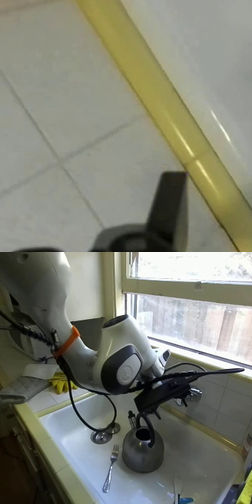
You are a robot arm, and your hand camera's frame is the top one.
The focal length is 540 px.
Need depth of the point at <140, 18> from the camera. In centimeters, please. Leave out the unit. 43.5
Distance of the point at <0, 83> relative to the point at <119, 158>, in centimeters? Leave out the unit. 9.6
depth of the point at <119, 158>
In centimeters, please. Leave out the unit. 40.4
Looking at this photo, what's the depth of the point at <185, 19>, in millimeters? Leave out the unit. 437
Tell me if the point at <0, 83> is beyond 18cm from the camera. Yep.
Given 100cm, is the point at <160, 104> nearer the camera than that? Yep.
